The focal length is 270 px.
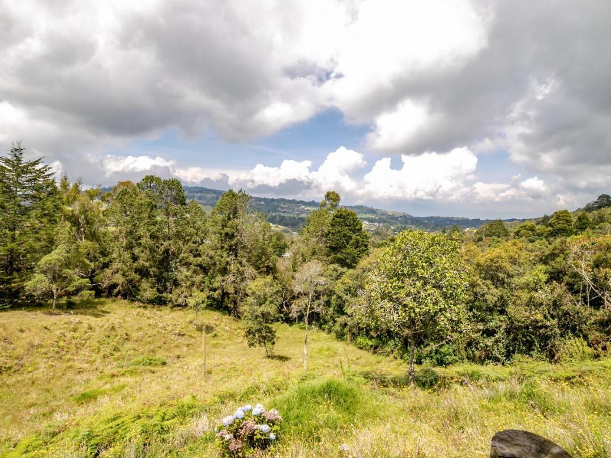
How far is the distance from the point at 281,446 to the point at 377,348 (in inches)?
1032

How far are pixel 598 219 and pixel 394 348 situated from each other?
177 ft

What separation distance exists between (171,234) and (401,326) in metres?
33.2

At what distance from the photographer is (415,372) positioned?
608 inches

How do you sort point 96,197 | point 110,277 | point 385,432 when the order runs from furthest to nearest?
1. point 96,197
2. point 110,277
3. point 385,432

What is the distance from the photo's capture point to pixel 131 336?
73.3 ft

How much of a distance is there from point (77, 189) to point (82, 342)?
28.6 m

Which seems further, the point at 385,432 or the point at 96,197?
the point at 96,197

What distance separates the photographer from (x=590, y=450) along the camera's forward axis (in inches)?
146

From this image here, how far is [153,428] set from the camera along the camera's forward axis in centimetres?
635

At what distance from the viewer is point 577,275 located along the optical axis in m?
25.1

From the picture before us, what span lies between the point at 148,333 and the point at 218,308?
13.4 meters

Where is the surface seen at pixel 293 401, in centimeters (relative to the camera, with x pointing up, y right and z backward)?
(-395, -32, -619)

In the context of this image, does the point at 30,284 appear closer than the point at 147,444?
No

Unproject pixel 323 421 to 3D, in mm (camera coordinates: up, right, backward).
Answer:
(-3905, 331, -5538)

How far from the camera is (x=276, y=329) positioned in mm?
35877

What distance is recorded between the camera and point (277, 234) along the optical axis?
59.9m

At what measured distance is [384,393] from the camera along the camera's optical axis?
9.55 meters

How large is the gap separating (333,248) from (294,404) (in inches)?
1559

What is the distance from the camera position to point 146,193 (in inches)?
1424

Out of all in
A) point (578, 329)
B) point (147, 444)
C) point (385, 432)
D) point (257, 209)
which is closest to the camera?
point (385, 432)

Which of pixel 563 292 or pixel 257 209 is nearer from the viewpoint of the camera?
pixel 563 292

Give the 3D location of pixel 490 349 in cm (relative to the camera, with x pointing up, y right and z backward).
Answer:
(-942, 1421, -2246)
